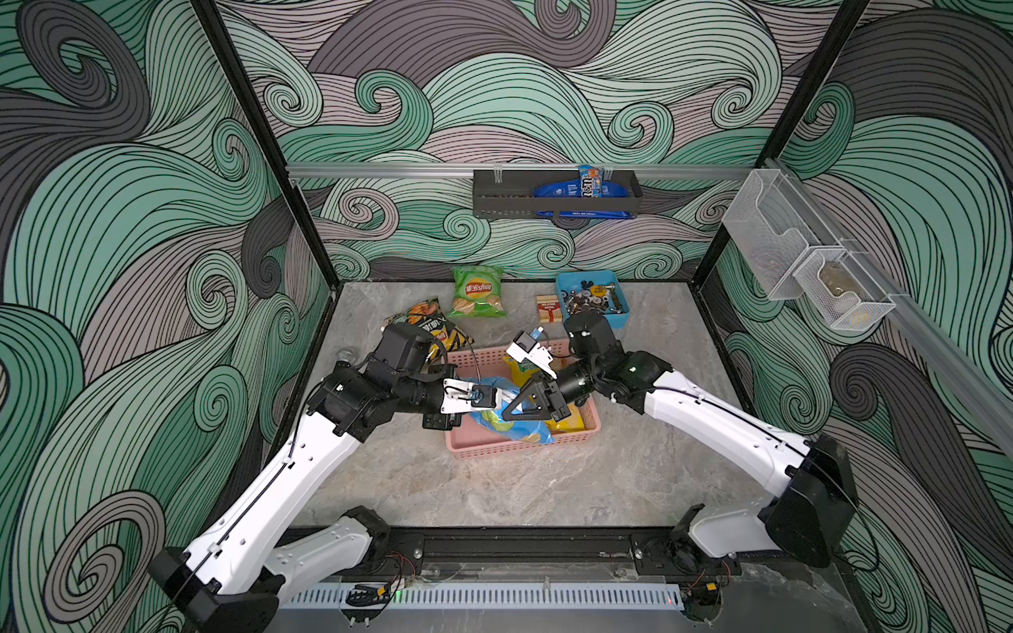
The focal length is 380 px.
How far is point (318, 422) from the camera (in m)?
0.447
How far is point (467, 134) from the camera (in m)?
0.924
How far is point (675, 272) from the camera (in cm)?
125.6
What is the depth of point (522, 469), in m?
0.860
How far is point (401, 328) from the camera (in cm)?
52.7
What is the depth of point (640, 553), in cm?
74.0
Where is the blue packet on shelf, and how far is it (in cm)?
(564, 188), 94.9 cm
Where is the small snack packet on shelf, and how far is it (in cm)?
(591, 176), 92.5 cm
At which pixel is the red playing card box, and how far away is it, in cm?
(550, 311), 113.5 cm
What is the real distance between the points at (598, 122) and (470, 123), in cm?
30.0
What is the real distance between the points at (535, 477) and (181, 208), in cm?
86.4
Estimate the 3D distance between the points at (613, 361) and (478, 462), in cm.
44.1
